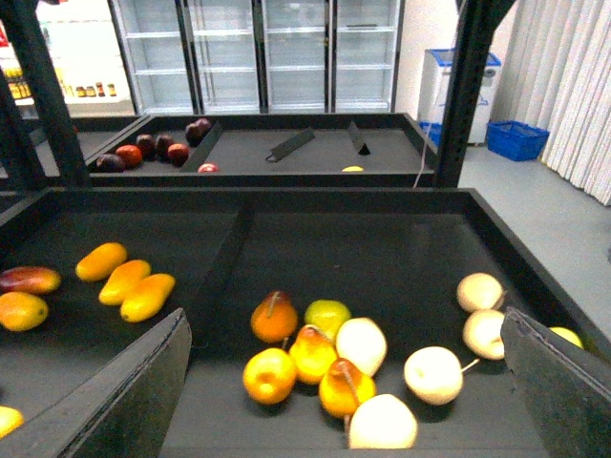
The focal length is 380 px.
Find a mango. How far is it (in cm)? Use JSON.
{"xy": [130, 272], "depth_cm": 77.6}
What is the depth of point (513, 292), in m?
0.75
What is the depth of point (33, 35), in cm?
91.3
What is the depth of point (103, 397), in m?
0.07
